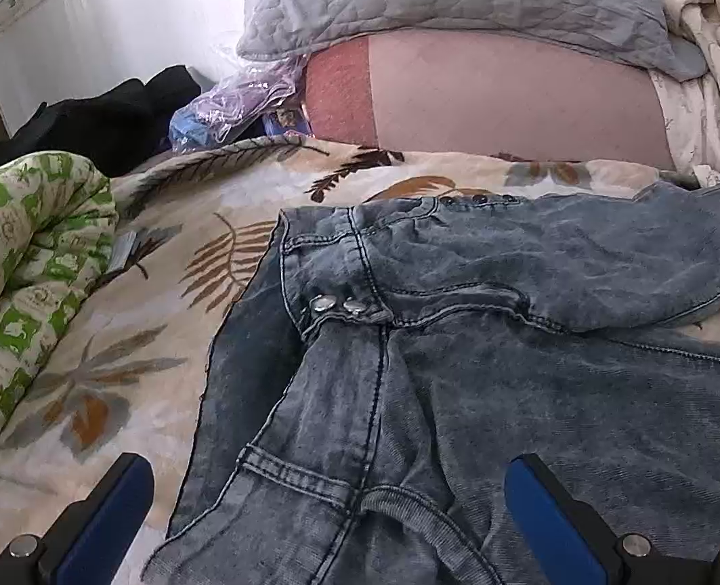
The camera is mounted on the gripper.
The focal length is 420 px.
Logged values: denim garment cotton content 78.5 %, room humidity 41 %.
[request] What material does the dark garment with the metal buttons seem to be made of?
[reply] Denim
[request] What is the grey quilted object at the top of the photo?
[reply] A pillow
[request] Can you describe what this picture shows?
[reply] A grey denim garment lies on a bed covered with a leaf-patterned blanket, with pillows behind it, a green and white cloth to the left, and two blue and black gripper fingers at the bottom.
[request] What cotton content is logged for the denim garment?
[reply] 78.5 %
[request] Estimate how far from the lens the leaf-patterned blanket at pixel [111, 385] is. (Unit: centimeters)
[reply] 26 centimetres
